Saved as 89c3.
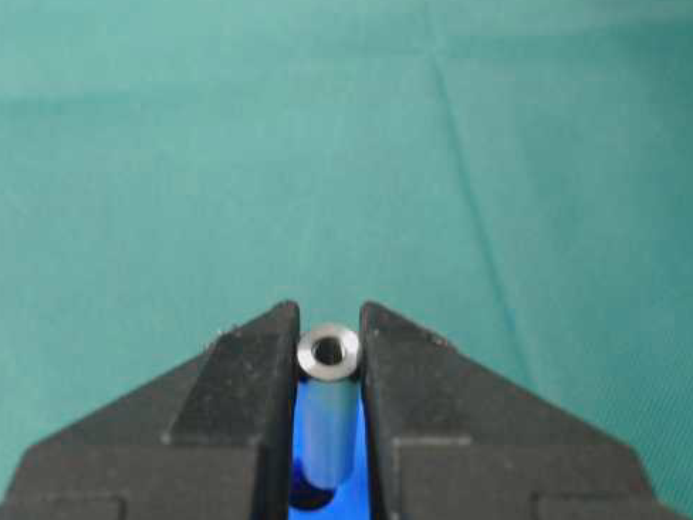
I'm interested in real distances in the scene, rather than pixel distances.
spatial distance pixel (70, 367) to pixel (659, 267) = 18.6 cm
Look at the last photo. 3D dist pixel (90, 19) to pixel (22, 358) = 14.3 cm
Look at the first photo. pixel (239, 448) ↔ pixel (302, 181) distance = 22.2 cm
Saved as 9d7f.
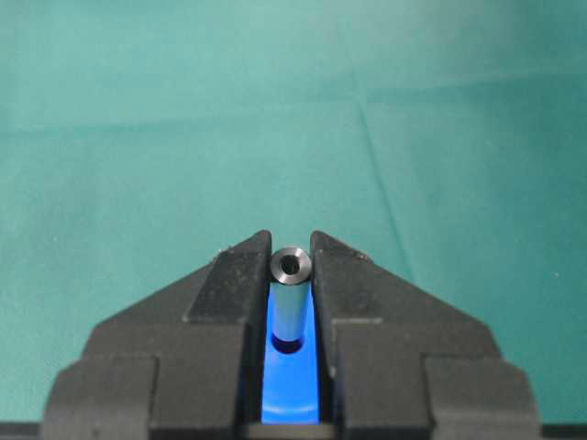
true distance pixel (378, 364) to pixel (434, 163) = 28.1 cm
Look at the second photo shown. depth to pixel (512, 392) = 8.0 cm
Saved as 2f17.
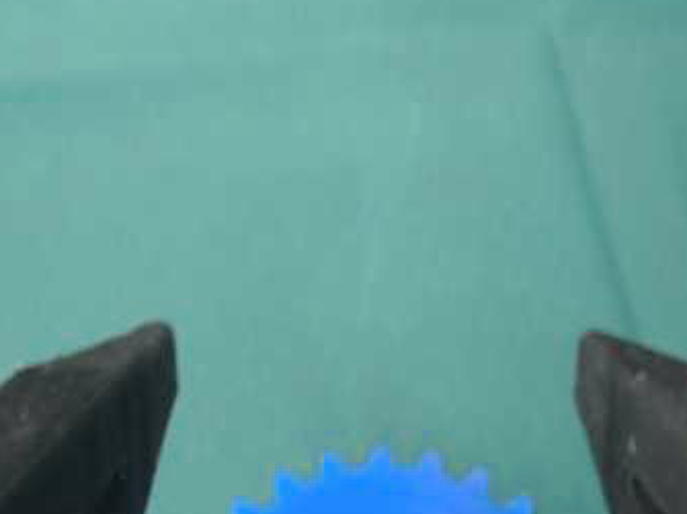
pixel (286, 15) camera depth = 35.7 cm
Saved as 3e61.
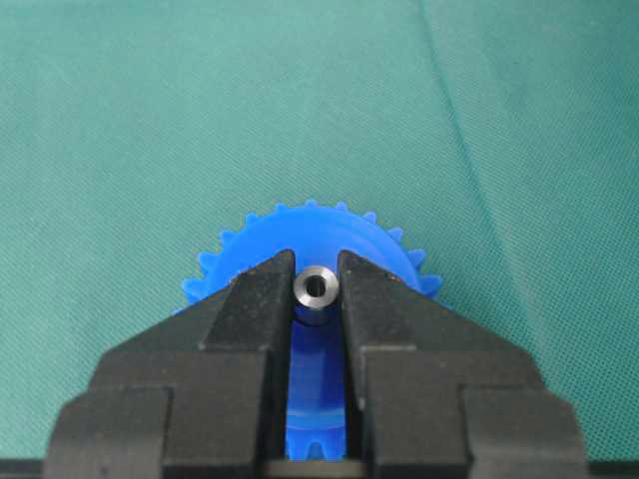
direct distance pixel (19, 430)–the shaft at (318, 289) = 11.5 cm
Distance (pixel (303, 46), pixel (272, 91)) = 2.7 cm
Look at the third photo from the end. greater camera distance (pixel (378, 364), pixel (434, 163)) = Pixel (434, 163)
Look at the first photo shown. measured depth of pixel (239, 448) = 9.4 cm
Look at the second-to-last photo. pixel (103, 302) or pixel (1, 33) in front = Pixel (103, 302)
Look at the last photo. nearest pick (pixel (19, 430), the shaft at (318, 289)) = The shaft at (318, 289)
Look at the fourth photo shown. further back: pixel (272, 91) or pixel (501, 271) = Pixel (272, 91)
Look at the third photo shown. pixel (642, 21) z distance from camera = 35.4 cm
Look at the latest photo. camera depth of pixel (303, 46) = 27.1 cm
